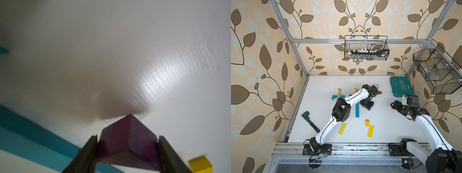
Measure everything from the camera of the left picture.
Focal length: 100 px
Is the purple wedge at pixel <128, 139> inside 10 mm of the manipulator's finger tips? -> no
